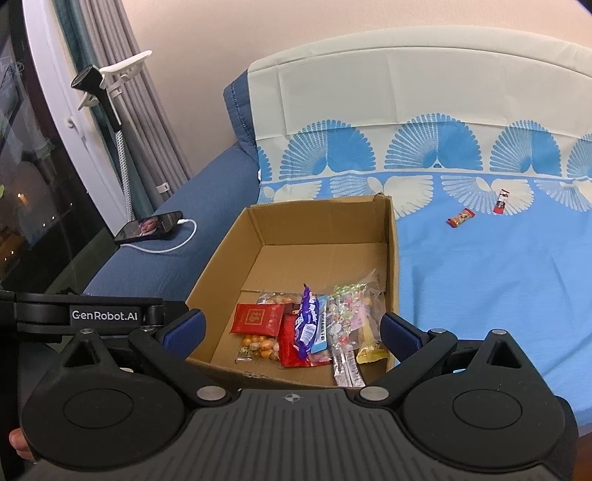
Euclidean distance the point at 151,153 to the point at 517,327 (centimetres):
122.3
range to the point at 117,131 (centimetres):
71.3
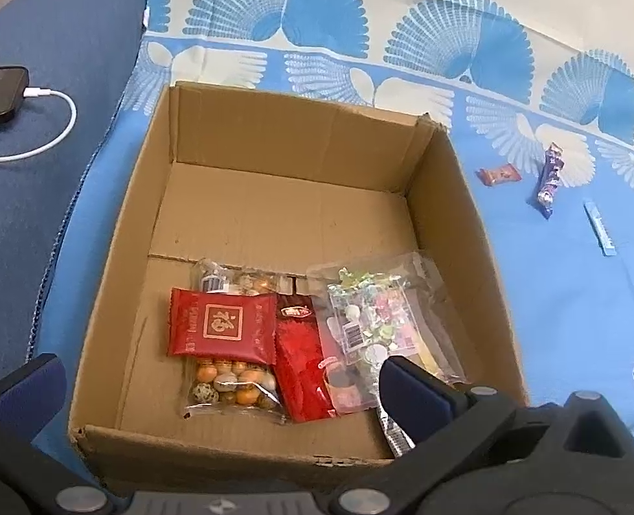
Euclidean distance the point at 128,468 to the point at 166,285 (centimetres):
18.2
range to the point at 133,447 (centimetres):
22.7
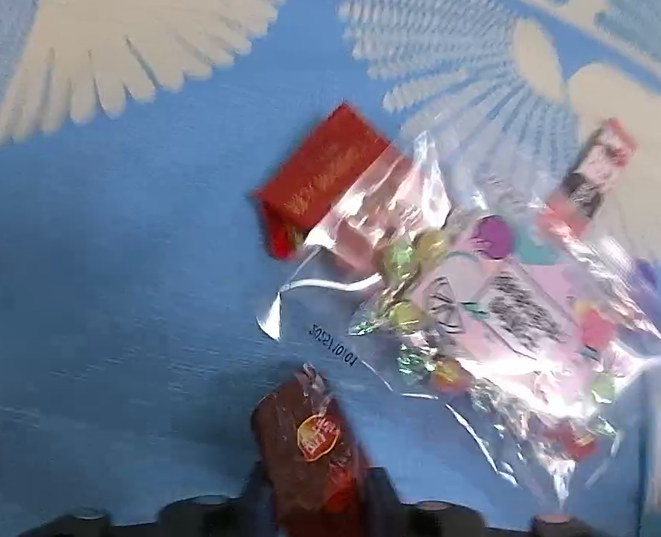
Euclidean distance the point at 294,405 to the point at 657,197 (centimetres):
26.0
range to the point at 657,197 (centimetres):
28.8
